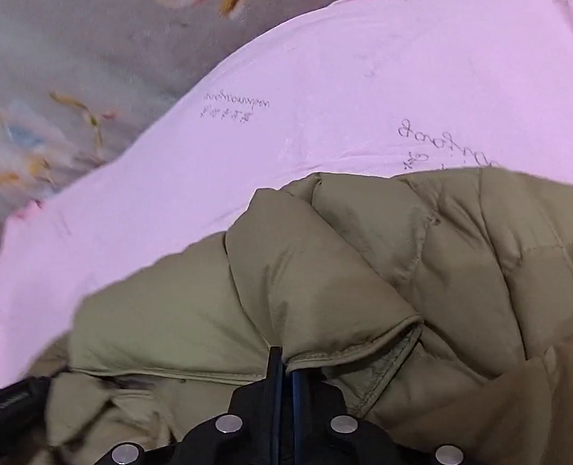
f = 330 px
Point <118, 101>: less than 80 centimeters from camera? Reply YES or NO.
YES.

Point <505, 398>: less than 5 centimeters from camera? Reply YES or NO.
NO.

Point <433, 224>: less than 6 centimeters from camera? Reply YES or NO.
NO.

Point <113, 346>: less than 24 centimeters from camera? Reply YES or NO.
YES.

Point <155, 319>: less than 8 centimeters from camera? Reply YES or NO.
NO.

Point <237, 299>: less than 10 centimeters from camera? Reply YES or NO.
NO.

